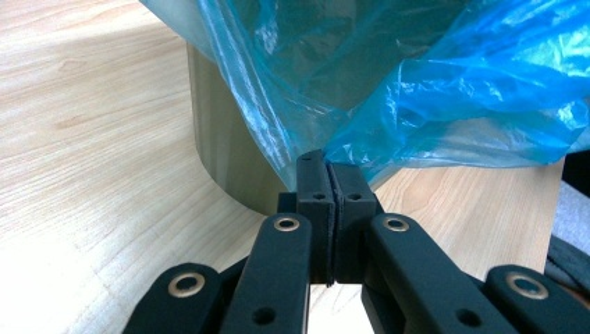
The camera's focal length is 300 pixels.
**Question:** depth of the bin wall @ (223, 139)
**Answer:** 18.3 cm.

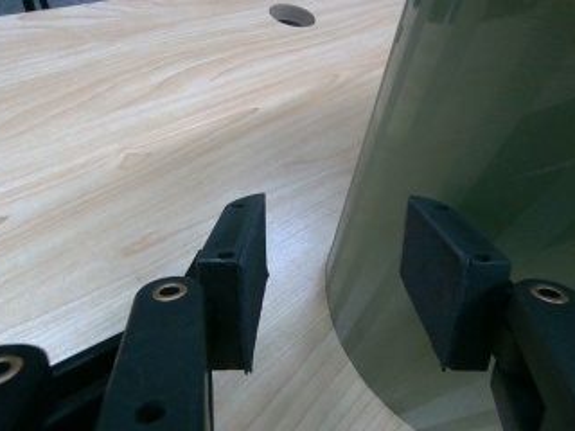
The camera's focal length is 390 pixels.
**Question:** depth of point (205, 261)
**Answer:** 7.5 cm.

